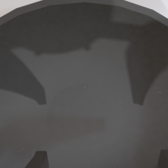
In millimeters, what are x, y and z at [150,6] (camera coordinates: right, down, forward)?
(53, -61, 115)

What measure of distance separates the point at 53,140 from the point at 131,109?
8.9 cm

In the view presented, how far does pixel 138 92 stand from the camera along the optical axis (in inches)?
5.05

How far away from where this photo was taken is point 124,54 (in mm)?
109

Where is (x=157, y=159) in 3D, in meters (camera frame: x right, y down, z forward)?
(0.073, 0.075, 0.133)

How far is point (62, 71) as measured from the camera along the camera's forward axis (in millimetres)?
127

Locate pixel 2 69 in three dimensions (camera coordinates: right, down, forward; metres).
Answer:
(-0.060, -0.010, 0.106)

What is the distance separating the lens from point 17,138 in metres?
0.139

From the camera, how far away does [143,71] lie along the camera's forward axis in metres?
0.114

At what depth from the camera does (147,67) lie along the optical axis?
0.110m

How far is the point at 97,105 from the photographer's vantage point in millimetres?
137

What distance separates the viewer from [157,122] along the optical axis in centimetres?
13.1

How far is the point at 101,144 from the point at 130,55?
0.100 meters

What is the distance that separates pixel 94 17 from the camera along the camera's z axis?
85 mm
